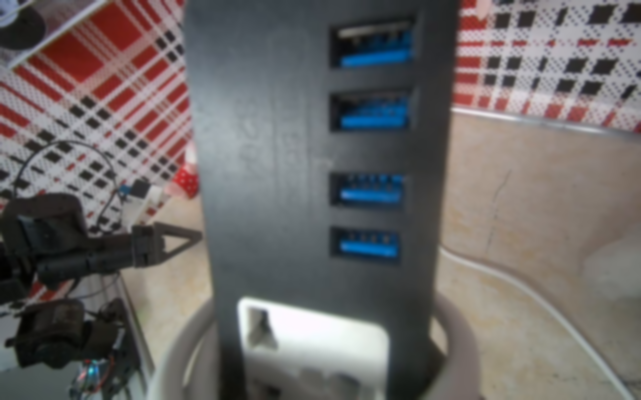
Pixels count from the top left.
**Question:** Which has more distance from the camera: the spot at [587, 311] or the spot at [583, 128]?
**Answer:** the spot at [583, 128]

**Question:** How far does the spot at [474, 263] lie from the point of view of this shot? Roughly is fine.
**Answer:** approx. 32 cm

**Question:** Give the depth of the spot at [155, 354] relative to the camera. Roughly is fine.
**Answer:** approx. 43 cm

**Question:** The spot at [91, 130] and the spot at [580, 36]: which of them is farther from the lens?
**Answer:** the spot at [91, 130]

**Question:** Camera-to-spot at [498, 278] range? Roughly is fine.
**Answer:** approx. 30 cm

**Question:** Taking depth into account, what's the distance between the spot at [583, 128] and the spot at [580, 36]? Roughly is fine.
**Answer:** approx. 14 cm

